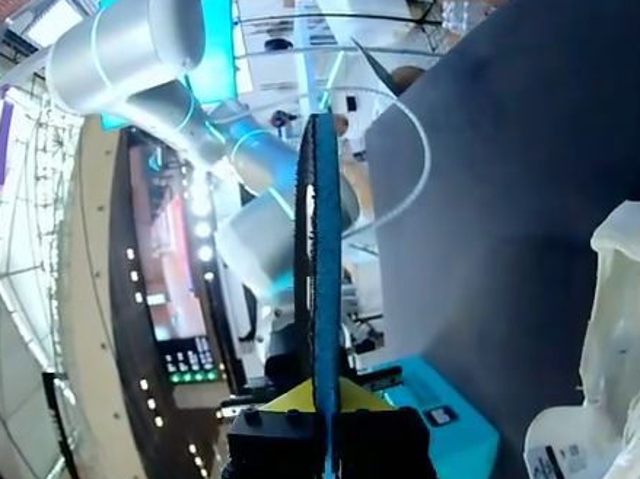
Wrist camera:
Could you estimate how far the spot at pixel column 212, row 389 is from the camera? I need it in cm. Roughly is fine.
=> 583 cm
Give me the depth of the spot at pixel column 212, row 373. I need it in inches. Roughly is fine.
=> 235 in
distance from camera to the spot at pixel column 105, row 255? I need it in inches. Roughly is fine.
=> 185 in
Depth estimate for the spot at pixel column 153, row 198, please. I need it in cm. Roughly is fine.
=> 564 cm
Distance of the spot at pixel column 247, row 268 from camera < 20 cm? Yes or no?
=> No
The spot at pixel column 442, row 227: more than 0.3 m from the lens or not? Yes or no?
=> Yes
